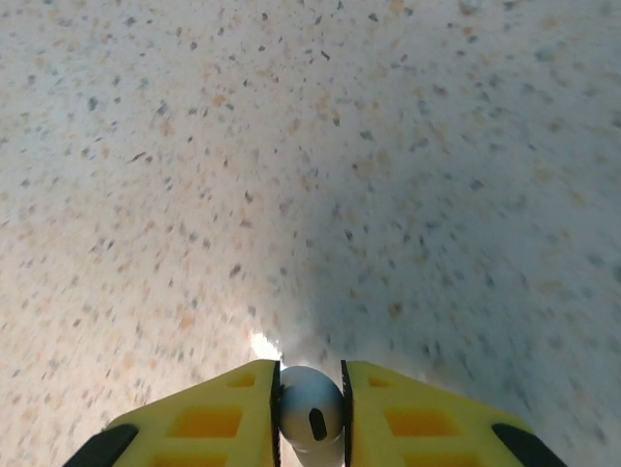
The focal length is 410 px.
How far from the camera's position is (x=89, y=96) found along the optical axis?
13.1 cm

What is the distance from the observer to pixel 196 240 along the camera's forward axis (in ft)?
0.405

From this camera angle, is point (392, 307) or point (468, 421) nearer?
point (468, 421)

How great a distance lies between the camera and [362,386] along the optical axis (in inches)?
2.99

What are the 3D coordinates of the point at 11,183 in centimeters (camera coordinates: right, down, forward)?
(-10.8, -1.8, 14.4)

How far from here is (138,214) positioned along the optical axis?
12.9 centimetres

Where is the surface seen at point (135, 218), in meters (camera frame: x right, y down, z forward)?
(-0.056, -0.005, 0.129)

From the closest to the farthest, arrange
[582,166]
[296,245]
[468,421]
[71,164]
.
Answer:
[468,421] → [582,166] → [296,245] → [71,164]

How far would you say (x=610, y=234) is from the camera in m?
0.092

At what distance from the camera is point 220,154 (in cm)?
11.9

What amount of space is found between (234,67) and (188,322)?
0.256 ft

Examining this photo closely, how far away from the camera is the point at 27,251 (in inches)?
5.68

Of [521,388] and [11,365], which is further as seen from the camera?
[11,365]

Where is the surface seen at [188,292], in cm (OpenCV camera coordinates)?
(-3.8, 1.8, 12.6)

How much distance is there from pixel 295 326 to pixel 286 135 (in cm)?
5.4

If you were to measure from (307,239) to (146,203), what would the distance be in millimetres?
54

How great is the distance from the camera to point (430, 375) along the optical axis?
10.6 cm

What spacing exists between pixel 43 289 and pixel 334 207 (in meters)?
0.111

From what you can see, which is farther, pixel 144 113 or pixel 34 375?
pixel 34 375

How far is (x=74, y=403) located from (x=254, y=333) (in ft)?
0.257

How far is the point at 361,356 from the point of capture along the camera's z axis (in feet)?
0.365

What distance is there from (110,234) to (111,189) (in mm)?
15

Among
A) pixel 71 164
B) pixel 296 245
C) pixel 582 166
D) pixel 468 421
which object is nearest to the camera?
pixel 468 421
